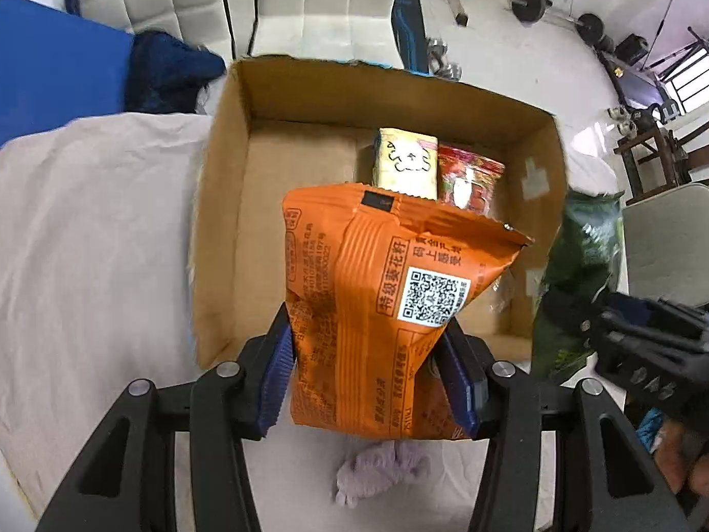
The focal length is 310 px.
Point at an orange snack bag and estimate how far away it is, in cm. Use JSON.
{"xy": [386, 288], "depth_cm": 9.2}
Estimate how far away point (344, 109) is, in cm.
31.7
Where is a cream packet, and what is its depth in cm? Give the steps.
Position in the image: (407, 160)
Edge pixels: (375, 157), (437, 168)
Size in the image = √((437 - 375)² + (168 - 157)²) = 63 px
Physical size ≈ 6.6 cm
Depth = focal length × physical size / size in the image = 310 × 6.6 / 63 = 32.5 cm
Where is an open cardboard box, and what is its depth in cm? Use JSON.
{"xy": [223, 196], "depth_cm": 26.6}
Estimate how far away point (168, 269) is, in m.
0.28
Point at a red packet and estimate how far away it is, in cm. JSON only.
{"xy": [468, 181], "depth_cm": 33.0}
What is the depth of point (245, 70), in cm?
25.3
